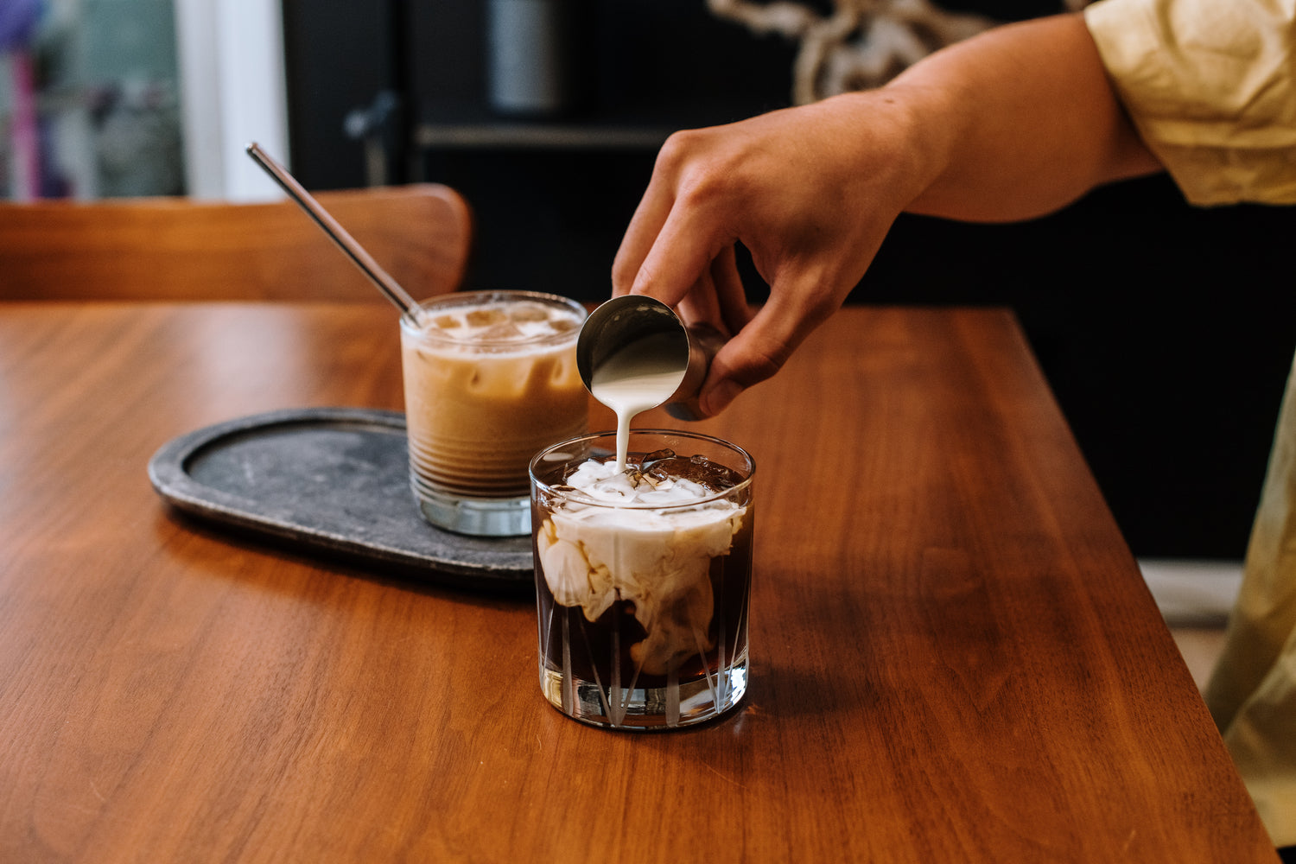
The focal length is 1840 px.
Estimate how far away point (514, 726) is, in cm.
68.0
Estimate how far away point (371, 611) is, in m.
0.761
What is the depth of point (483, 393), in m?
0.796
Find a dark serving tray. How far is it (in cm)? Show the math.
Location: (328, 493)
Edge pixels: (165, 444), (530, 558)
Span in the image = √((530 - 165)² + (558 - 444)²) = 382 px
Actual span ≈ 17.9 cm
Distance = focal length × actual span / span in the image = 1840 × 17.9 / 382 = 86.2 cm
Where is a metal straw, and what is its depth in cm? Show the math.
Location: (336, 232)
Edge pixels: (249, 144), (419, 316)
Span in the image = √((419 - 249)² + (316 - 144)²) = 242 px
Actual span ≈ 10.9 cm
Distance = focal length × actual span / span in the image = 1840 × 10.9 / 242 = 82.9 cm
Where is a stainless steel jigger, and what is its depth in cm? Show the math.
Location: (643, 326)
Edge pixels: (586, 319), (708, 367)
Span in the image = √((708 - 586)² + (367 - 319)²) = 131 px
Actual span ≈ 5.2 cm
Distance = focal length × actual span / span in the image = 1840 × 5.2 / 131 = 73.0 cm
